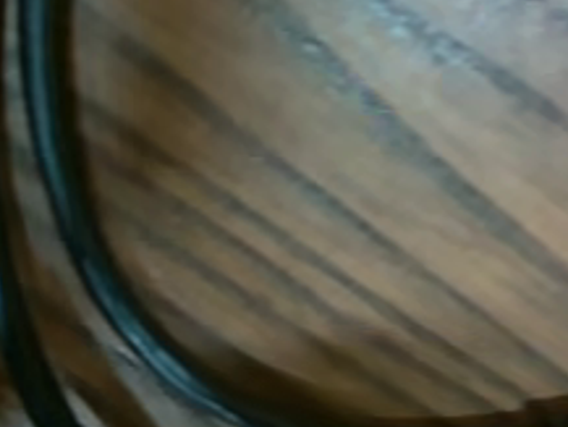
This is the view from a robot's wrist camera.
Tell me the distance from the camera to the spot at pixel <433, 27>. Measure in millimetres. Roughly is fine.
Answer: It's 95 mm away.
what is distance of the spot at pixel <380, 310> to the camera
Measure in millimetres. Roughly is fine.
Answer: 103 mm from the camera.
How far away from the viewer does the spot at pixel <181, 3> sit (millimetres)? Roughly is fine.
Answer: Roughly 90 mm.
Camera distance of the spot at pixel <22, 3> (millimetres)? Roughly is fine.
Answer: Around 87 mm.
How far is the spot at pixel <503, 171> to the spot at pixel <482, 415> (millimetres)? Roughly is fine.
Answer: 31 mm
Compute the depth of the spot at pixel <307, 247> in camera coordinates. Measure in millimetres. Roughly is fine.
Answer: It's 99 mm away.
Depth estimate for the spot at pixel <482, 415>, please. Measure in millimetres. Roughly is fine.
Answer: Estimated at 108 mm.
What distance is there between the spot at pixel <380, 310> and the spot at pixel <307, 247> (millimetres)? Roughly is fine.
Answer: I get 12 mm.
